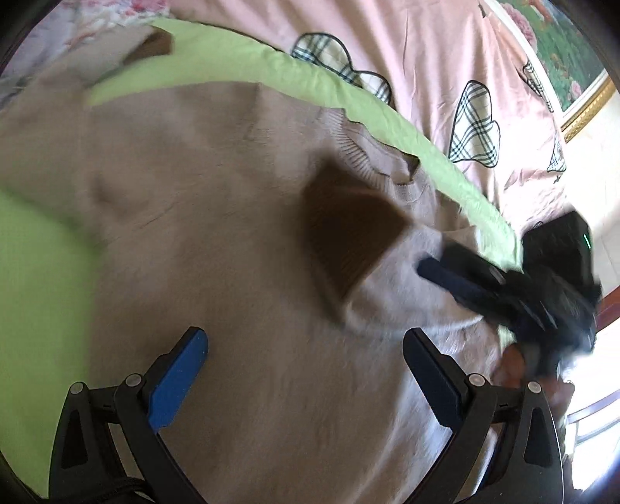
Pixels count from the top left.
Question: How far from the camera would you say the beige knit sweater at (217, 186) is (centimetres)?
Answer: 15.1 centimetres

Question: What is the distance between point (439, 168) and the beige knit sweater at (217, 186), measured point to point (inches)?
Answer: 16.3 inches

